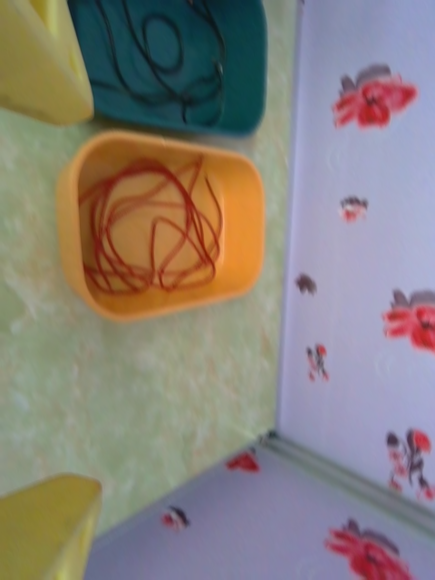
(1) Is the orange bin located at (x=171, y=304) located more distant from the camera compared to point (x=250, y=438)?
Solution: no
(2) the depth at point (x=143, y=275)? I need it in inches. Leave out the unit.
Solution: 15.7
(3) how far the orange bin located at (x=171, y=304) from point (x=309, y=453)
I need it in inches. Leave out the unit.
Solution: 17.6
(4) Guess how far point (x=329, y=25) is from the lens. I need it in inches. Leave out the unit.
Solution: 21.4
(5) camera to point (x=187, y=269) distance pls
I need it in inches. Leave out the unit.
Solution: 17.5
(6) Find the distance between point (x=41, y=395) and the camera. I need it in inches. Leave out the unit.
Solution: 13.4
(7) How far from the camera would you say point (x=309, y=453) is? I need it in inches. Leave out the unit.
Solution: 25.1
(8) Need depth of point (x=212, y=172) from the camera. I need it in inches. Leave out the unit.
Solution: 17.3
